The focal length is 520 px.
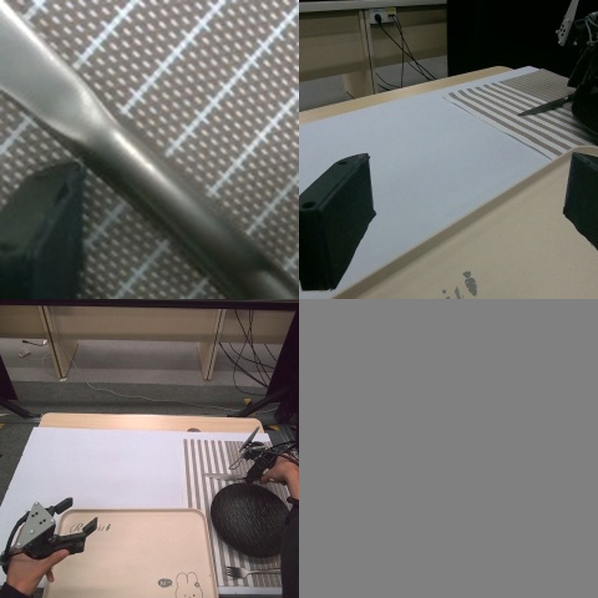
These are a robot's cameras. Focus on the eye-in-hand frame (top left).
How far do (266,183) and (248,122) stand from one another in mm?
15

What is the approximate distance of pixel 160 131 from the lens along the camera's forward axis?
11.1 cm

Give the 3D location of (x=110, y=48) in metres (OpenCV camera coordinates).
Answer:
(-0.008, -0.021, 0.107)

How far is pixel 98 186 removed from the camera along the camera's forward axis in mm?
109

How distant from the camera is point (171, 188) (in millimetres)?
108

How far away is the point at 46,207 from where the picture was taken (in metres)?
0.075

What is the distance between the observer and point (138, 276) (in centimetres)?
11.4

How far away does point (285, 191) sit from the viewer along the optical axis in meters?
0.119

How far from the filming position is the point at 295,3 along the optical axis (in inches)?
4.43

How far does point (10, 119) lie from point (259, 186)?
5.6 centimetres

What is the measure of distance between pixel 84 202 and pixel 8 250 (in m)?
0.043

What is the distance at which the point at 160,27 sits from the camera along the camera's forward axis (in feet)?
0.354

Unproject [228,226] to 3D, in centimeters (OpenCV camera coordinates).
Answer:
(1.7, 1.7, 11.2)

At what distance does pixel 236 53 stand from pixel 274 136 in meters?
0.021

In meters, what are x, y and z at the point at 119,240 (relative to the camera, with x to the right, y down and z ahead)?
(-0.006, 0.020, 0.112)

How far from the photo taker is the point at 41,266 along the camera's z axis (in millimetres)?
67

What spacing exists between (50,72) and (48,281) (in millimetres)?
47
